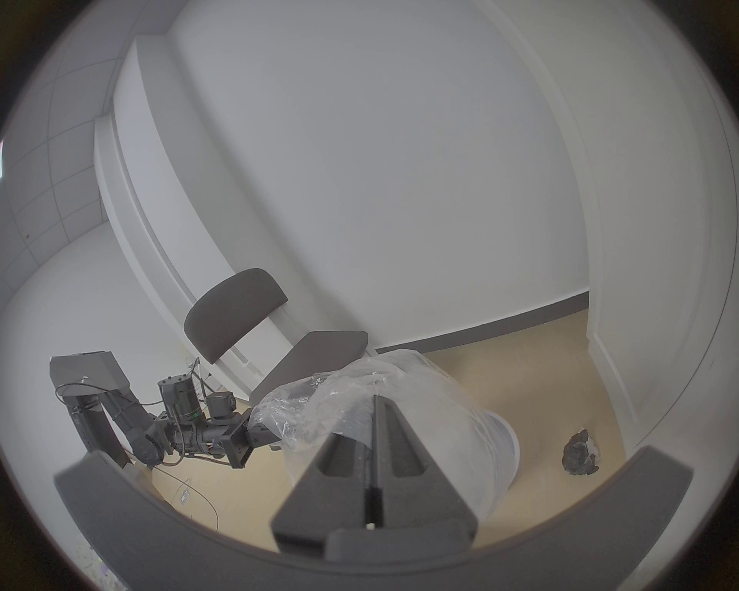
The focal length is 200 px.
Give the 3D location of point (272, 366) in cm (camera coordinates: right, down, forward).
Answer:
(-55.4, 40.5, 104.6)

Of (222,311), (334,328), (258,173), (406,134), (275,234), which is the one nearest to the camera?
(406,134)

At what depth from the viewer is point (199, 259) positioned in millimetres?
737

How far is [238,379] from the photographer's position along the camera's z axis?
2.009 ft

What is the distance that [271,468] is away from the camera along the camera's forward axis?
784mm

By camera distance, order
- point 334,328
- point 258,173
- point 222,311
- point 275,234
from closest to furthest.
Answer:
point 222,311 < point 258,173 < point 275,234 < point 334,328

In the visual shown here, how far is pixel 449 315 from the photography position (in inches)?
32.17

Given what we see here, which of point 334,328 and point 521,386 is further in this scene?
point 334,328

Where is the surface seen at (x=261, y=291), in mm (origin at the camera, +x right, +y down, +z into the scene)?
(-417, -23, 717)

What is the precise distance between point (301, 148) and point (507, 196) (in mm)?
739

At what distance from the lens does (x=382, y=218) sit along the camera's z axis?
0.687 m

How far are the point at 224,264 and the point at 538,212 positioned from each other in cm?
115.2

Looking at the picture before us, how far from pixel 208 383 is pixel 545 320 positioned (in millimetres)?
3514

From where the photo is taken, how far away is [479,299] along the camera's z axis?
731 mm

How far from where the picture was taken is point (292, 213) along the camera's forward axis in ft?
2.588

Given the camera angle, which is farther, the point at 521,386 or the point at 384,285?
the point at 384,285

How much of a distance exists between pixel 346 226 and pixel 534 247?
2.295 feet

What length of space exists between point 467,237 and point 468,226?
0.042 meters

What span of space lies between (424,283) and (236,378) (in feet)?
2.637

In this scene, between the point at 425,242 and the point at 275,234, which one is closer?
the point at 425,242

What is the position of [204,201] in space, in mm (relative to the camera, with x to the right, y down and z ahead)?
(-674, -394, 621)

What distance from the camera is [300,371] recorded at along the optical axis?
56.2 cm

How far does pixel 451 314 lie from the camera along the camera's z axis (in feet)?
2.672
